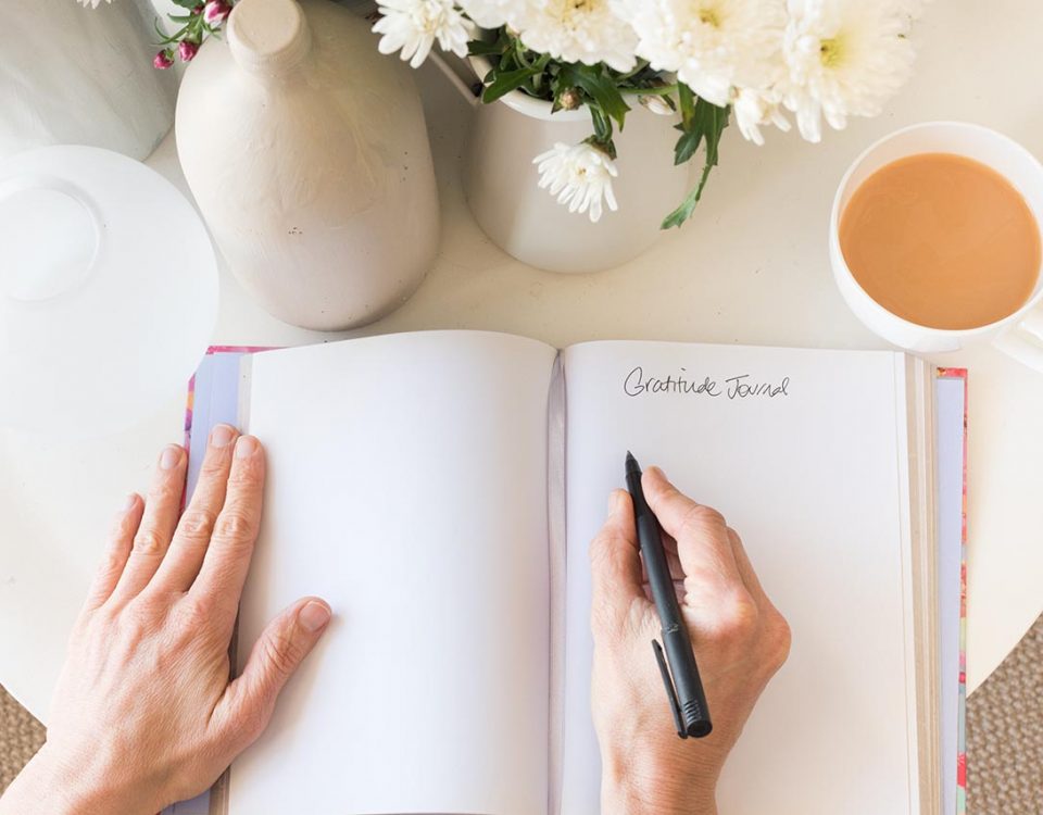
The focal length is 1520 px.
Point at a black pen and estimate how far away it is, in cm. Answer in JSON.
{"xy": [669, 621], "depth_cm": 69.9}
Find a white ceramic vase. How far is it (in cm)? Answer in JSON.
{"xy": [548, 217], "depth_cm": 73.8}
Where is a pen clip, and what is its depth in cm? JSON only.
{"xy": [669, 690], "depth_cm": 68.7}
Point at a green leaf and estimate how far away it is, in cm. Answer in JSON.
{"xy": [712, 136], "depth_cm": 60.9}
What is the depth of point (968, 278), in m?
0.752
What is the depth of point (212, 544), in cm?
74.4
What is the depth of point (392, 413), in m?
0.749
